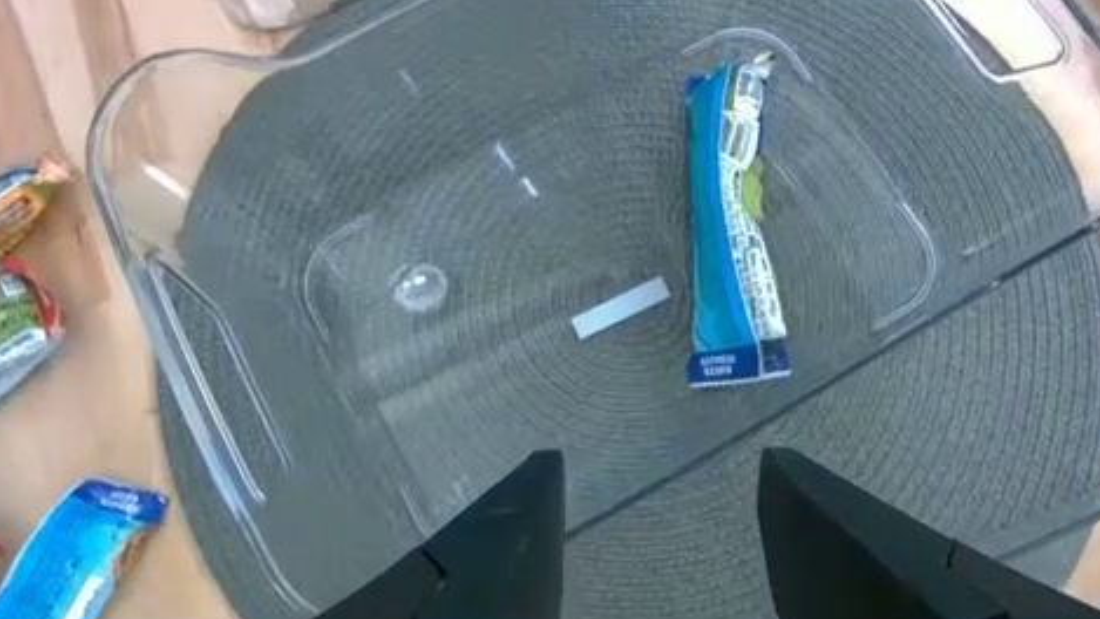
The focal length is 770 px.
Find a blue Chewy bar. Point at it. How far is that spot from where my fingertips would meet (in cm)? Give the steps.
Where the fingertips would meet: pixel (681, 492), depth: about 10.9 cm
Blue Chewy bar: pixel (76, 559), depth: about 26.2 cm
Ahead = object depth - fingertip depth = 26.2 - 10.9 = 15.3 cm
Right of the fingertips: about -19.4 cm
Down from the fingertips: about 5.0 cm
Straight-line distance = sqrt(ahead^2 + right^2 + down^2) = sqrt(15.3^2 + (-19.4)^2 + 5.0^2) = 25.2 cm
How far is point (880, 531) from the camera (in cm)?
7.7
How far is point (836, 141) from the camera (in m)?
0.32
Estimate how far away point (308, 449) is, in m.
0.29
